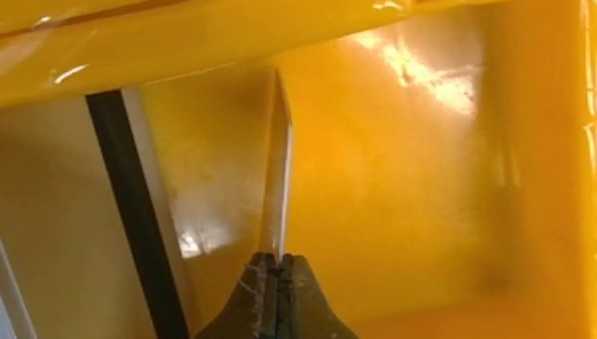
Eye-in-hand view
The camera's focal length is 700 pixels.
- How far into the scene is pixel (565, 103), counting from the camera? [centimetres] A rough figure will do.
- 16 cm.
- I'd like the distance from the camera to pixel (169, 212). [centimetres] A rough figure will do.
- 19 cm.
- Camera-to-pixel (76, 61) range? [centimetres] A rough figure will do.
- 11 cm.
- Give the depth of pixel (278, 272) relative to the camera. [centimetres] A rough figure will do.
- 13 cm.
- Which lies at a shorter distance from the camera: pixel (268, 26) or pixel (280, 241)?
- Pixel (268, 26).
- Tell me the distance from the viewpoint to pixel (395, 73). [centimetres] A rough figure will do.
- 18 cm.
